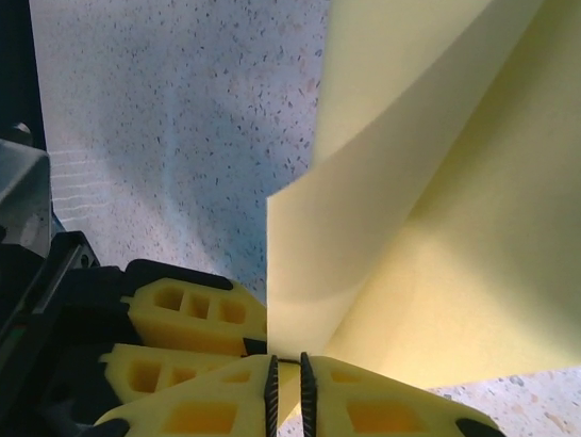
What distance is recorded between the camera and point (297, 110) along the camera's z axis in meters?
0.157

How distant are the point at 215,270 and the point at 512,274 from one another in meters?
0.160

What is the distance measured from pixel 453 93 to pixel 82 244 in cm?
15.0

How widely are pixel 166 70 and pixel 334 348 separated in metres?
0.179

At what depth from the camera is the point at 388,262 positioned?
134mm

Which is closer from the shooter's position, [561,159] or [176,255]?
[561,159]

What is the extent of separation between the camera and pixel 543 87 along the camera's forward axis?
9.3 cm

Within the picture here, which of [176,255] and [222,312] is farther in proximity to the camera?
[176,255]

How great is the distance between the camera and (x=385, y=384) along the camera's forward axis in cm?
7.4

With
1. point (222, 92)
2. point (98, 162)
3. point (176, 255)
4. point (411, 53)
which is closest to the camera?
point (411, 53)

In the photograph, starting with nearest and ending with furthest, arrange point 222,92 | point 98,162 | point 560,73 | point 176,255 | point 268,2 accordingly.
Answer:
1. point 560,73
2. point 268,2
3. point 222,92
4. point 176,255
5. point 98,162

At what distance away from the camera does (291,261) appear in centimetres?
10.4

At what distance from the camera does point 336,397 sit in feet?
0.228

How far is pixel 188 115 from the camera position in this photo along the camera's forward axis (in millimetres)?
224

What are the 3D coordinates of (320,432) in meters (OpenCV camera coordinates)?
(0.005, 0.032, 0.062)

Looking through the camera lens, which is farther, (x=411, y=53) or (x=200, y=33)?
(x=200, y=33)

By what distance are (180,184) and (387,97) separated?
0.156m

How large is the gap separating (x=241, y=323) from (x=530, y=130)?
11.0 cm

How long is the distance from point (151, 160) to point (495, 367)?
0.235m

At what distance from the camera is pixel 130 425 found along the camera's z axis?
61mm

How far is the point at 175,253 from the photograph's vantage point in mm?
271

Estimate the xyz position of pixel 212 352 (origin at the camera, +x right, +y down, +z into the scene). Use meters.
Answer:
(-0.027, 0.046, 0.144)

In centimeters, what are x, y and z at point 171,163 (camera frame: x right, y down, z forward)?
(-7.2, -3.3, 25.2)
